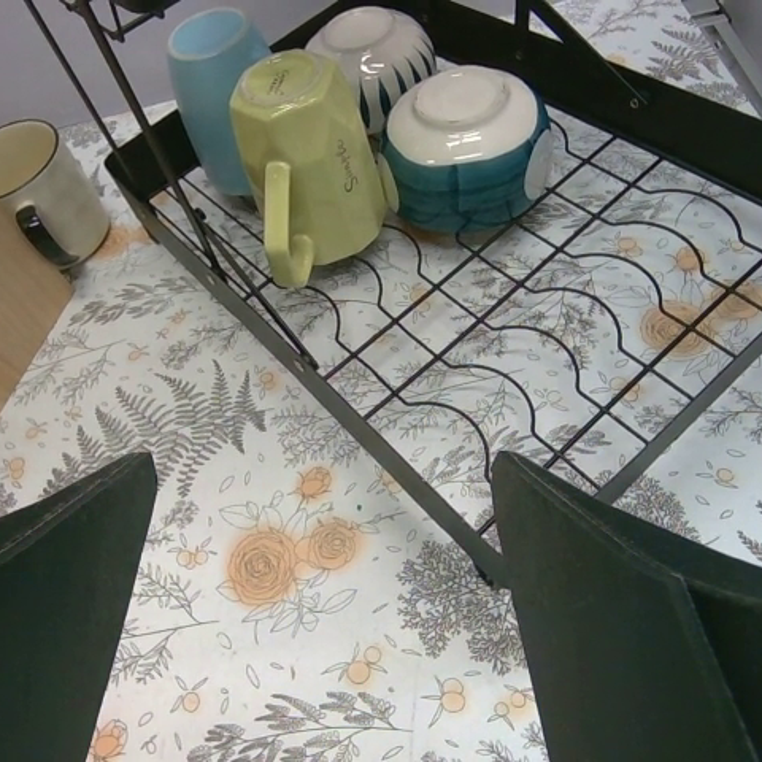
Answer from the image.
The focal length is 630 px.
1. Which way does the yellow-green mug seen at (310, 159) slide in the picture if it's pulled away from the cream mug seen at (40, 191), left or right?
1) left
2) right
2
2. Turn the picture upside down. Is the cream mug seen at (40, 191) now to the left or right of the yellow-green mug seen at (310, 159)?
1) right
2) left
1
